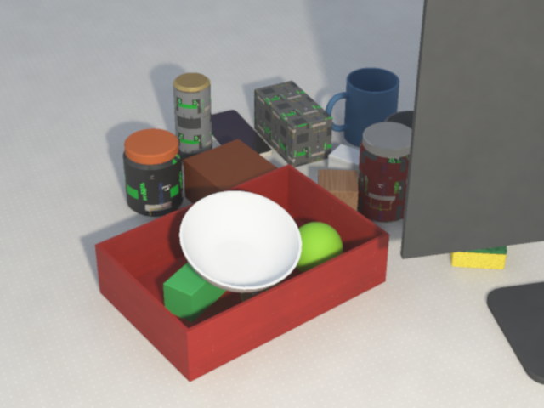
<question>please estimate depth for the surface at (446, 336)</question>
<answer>130 centimetres</answer>
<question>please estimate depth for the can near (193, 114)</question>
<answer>154 centimetres</answer>
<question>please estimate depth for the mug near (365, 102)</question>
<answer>160 centimetres</answer>
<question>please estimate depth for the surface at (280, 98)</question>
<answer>163 centimetres</answer>
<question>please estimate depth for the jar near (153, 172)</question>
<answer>145 centimetres</answer>
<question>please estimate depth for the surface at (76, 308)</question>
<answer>134 centimetres</answer>
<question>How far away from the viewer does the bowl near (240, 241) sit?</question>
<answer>135 centimetres</answer>
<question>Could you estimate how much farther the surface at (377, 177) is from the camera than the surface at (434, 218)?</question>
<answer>28 centimetres</answer>
